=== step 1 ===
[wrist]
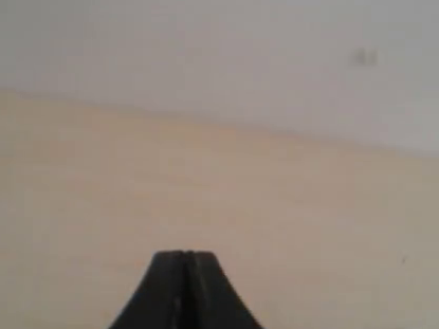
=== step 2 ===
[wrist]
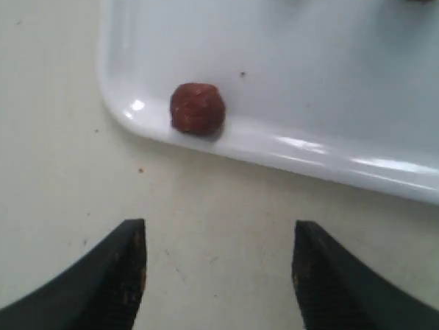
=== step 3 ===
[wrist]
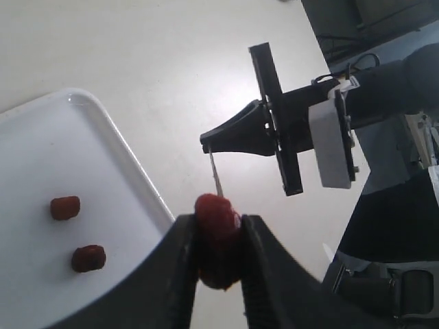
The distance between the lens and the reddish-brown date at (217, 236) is 4.3 in.
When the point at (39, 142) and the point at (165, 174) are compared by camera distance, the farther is the point at (165, 174).
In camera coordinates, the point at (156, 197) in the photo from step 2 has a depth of 8.7 in.
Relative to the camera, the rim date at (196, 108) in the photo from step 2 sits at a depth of 6.6 in.
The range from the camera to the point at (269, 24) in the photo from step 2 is 6.6 in.
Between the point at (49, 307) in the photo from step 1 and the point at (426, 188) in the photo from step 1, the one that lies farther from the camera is the point at (426, 188) in the photo from step 1.
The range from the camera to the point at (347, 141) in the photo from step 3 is 10.0 in.
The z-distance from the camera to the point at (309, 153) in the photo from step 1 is 24.0 in.
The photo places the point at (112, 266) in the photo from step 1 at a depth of 17.6 in.
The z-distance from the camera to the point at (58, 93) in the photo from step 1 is 22.7 in.
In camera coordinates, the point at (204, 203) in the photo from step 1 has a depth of 20.5 in.
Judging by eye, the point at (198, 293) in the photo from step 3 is 15.8 in from the camera.
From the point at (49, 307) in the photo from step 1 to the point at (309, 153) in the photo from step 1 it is 13.2 in.
